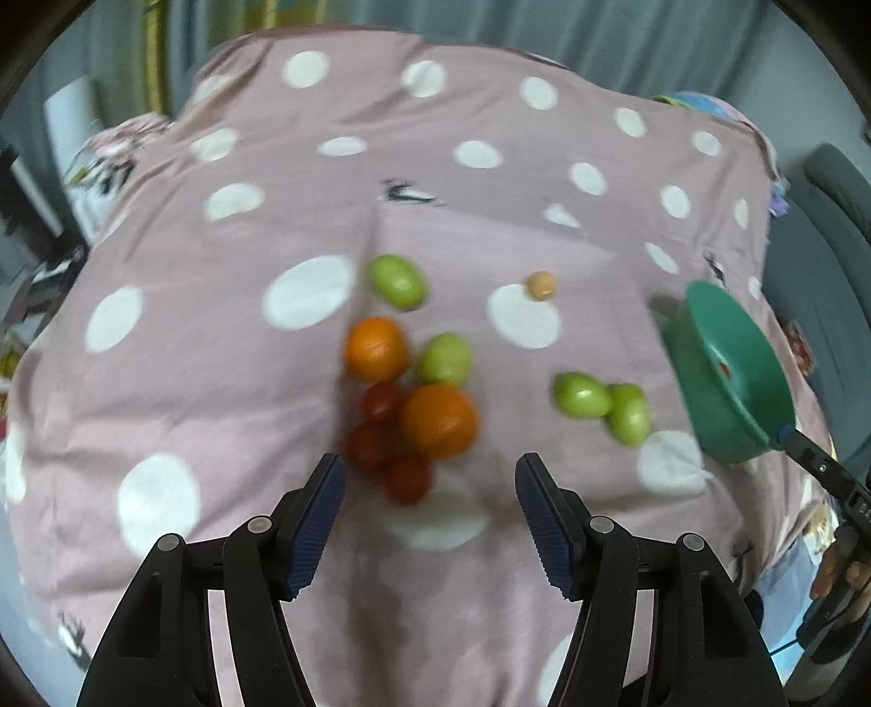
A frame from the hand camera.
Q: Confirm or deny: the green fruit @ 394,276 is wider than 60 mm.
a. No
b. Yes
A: a.
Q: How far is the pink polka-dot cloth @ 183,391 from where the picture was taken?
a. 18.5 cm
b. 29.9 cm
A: a.
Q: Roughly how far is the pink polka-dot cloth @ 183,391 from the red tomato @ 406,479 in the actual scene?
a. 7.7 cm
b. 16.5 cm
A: b.
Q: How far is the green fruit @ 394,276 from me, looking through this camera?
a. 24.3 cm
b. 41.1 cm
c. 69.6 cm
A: a.
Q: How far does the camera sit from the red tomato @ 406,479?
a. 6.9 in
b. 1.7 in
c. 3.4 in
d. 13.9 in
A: a.
